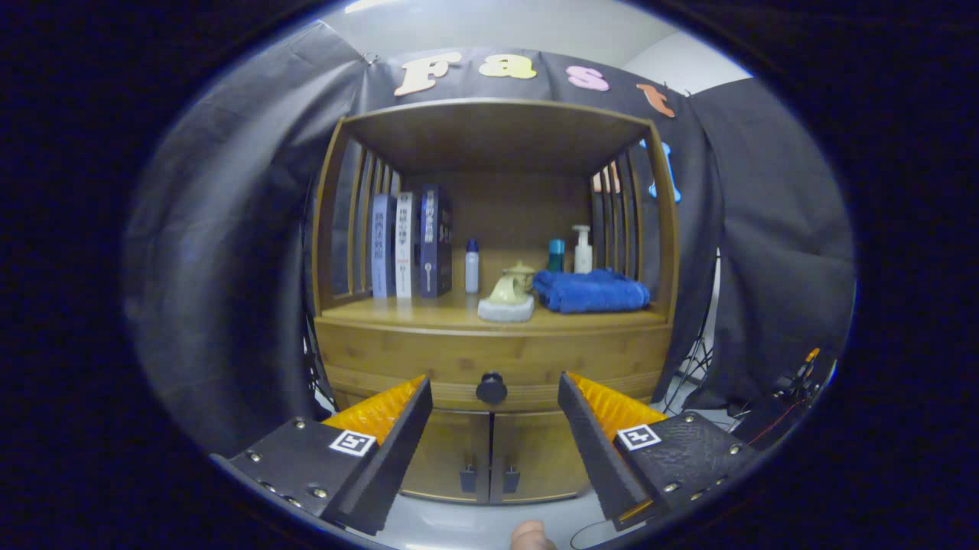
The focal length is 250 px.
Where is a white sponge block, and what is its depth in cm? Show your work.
Position in the image: (494, 312)
Opposite edges: (477, 308), (533, 308)
Size in the image = 533 - 477 = 56 px
Physical size ≈ 7.6 cm
Distance from the camera = focal length × physical size / size in the image = 250 × 7.6 / 56 = 33.9 cm
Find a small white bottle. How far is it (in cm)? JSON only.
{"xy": [470, 245], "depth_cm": 57.2}
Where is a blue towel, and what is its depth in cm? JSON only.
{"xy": [600, 291], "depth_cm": 36.4}
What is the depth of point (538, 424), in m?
0.318
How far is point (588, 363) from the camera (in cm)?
30.8
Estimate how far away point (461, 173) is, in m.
0.638
